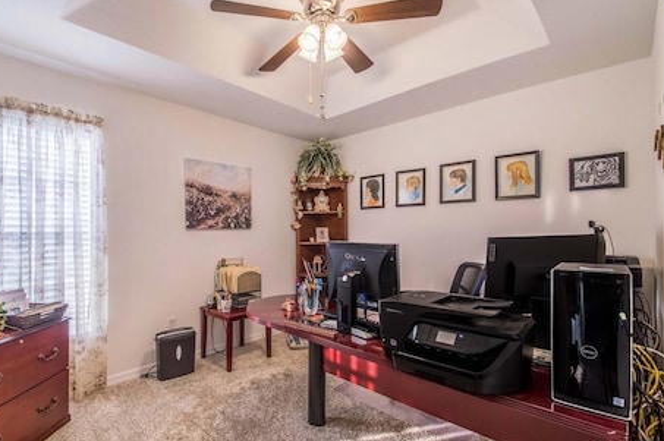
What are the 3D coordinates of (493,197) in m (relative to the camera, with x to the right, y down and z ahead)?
(1.39, -0.19, 3.29)

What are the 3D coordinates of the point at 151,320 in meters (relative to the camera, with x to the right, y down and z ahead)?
(-1.67, 0.92, 2.87)

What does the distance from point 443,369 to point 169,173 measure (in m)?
2.82

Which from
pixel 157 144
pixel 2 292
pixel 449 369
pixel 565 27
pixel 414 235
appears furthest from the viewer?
pixel 414 235

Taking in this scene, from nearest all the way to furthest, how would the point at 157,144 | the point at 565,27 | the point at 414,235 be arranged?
the point at 565,27 < the point at 157,144 < the point at 414,235

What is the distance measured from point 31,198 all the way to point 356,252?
7.52ft

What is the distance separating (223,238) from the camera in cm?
353

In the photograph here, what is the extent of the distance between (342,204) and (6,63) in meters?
3.32

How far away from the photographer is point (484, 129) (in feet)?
11.0

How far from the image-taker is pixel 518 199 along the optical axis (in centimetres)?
318

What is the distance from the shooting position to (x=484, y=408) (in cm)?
179

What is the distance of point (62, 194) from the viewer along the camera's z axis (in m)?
2.31

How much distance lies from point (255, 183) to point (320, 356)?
7.58 feet

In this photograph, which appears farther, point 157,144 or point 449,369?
point 157,144

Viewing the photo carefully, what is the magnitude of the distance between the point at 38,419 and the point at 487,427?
8.19ft

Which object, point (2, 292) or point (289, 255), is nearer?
point (2, 292)

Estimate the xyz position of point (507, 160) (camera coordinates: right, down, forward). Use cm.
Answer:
(146, -50, 322)

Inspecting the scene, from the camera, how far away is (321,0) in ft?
6.07

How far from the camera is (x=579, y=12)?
215 cm

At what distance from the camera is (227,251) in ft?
11.7

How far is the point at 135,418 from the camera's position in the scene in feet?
6.81

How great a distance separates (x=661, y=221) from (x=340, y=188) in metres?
2.78

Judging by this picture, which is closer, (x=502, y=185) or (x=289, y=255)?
(x=502, y=185)
